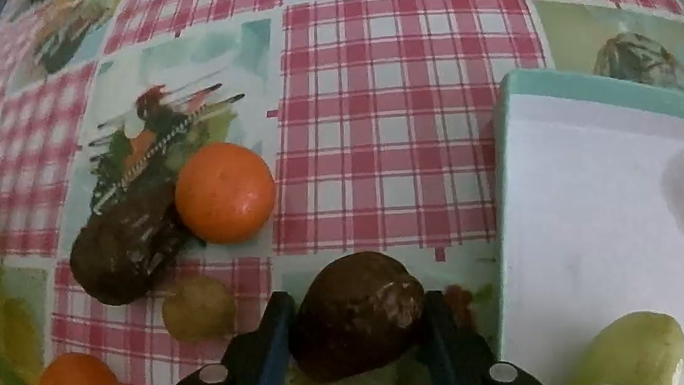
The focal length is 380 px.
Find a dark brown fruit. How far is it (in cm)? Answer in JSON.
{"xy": [363, 305], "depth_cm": 9.4}
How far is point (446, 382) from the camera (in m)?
0.08
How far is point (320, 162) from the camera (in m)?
0.15
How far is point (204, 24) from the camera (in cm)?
18.0
